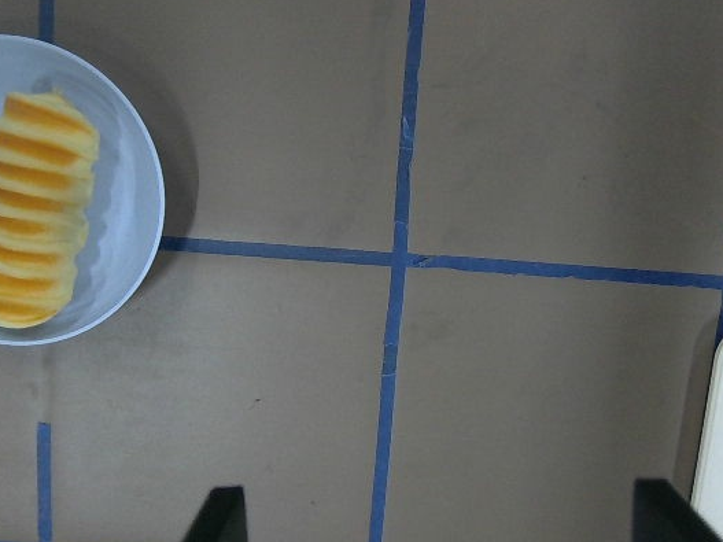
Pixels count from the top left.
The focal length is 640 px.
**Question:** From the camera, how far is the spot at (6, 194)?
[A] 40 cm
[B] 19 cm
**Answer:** [A]

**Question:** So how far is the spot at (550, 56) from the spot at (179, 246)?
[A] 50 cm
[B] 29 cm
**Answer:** [B]

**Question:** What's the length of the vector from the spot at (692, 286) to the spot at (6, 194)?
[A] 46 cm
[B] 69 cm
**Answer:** [A]

